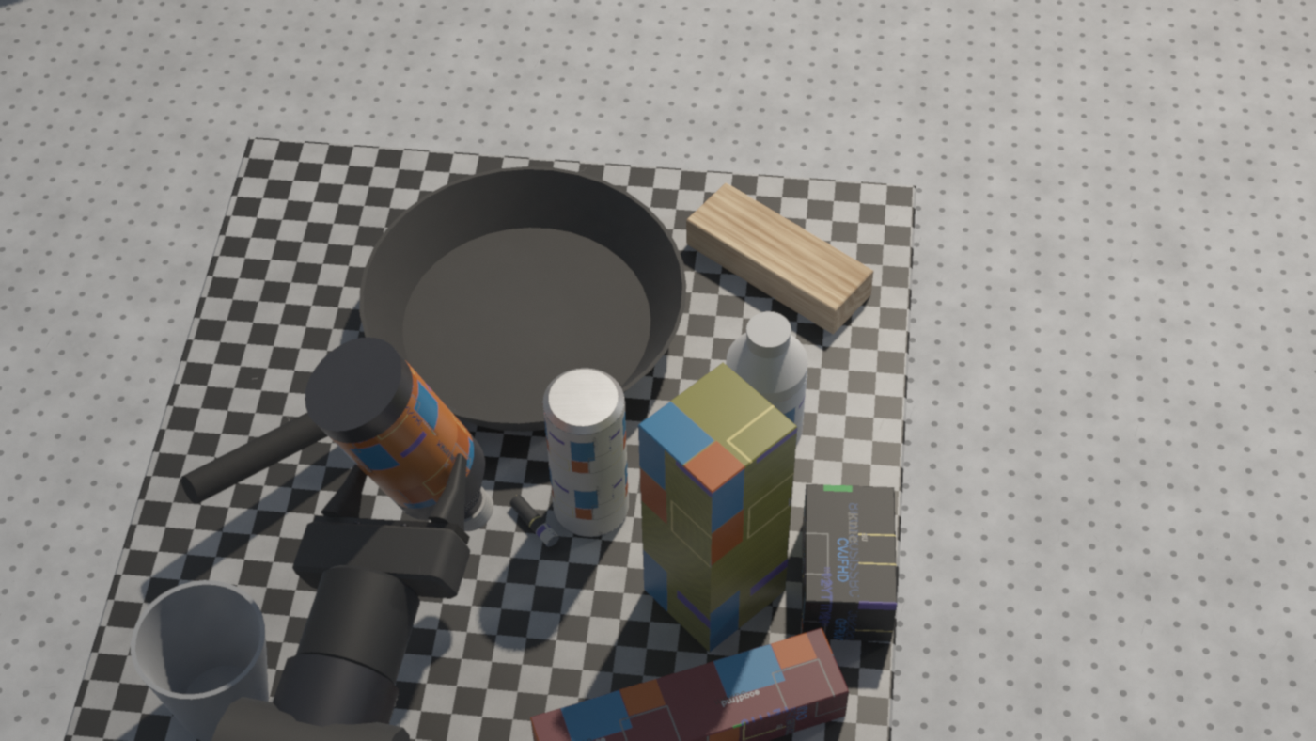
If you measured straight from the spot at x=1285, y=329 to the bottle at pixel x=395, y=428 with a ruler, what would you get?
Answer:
1.42 m
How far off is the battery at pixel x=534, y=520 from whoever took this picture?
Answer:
1.41 m
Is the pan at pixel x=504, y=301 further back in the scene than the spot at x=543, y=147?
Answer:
nope
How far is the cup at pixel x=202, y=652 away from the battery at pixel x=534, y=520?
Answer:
0.24 m
